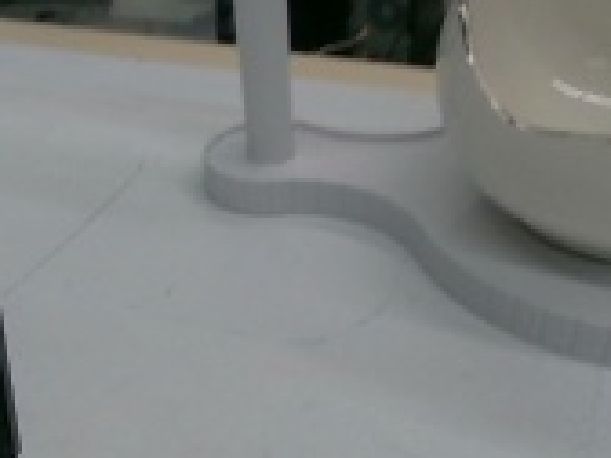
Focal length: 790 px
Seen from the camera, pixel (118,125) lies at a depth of 39.7 centimetres.
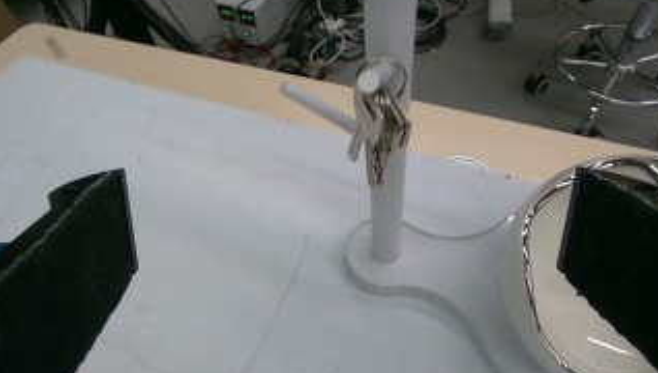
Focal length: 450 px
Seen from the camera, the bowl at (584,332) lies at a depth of 28.9 centimetres.
